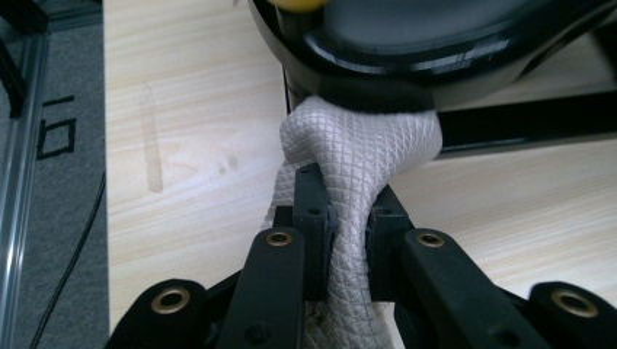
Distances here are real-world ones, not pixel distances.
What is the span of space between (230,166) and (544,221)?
19.3 cm

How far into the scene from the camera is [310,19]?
106 mm

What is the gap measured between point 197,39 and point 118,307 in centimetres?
19.4

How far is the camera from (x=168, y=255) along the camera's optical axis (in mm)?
185

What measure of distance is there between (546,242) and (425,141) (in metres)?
0.141

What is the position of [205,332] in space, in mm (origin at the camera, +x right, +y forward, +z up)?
(-20, 61, -31)

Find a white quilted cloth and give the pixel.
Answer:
(355, 146)

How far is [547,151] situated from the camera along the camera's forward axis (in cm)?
20.0

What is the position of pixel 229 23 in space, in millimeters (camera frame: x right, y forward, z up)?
(-62, 250, 120)

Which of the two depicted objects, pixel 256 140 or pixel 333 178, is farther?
pixel 256 140

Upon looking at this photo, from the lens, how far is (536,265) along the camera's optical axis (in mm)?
175

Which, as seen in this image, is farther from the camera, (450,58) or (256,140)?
(256,140)

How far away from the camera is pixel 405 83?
0.104m

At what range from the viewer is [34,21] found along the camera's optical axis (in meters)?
1.071

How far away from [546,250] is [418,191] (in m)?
0.077

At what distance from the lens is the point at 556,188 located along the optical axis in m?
0.191

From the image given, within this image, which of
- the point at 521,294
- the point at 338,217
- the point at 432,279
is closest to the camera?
the point at 432,279

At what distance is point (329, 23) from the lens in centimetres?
10.8
